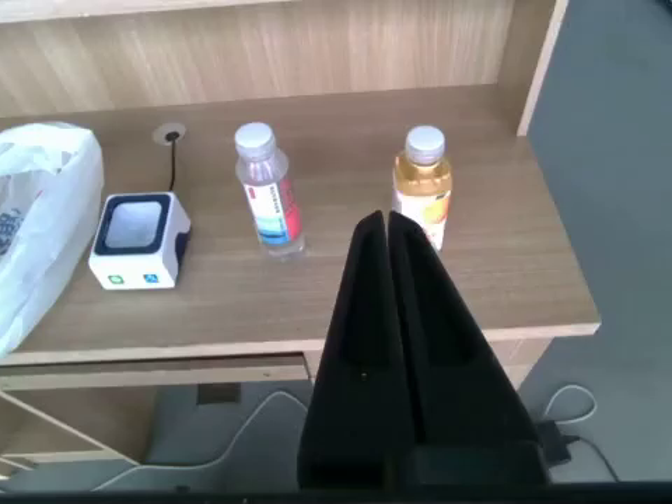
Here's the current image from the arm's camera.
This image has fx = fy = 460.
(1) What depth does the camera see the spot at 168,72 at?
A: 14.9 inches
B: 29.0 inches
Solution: B
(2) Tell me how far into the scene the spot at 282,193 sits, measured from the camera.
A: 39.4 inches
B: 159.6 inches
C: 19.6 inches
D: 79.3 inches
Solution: C
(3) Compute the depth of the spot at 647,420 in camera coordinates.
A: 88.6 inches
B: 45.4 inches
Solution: B
